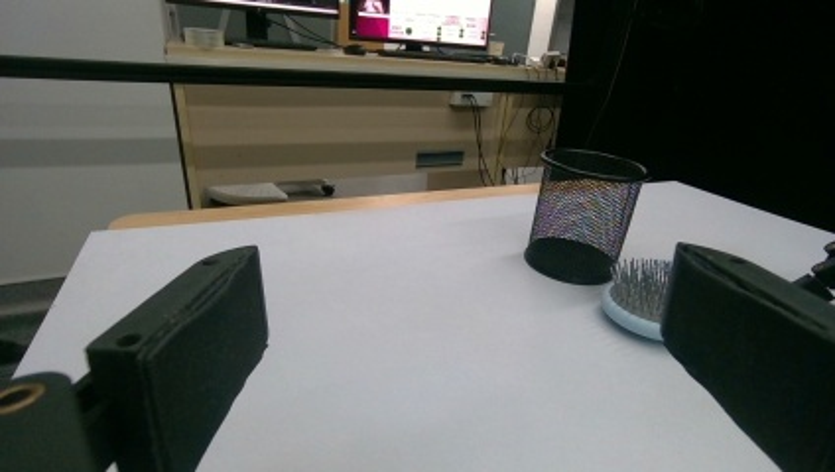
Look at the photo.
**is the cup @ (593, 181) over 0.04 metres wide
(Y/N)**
Y

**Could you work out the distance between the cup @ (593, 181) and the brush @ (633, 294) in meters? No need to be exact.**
about 0.09 metres

